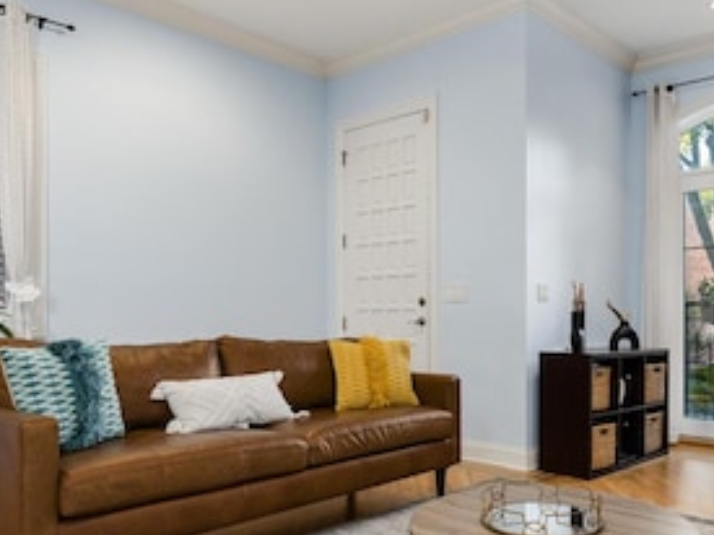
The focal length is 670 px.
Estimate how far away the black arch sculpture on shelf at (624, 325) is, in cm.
466.0
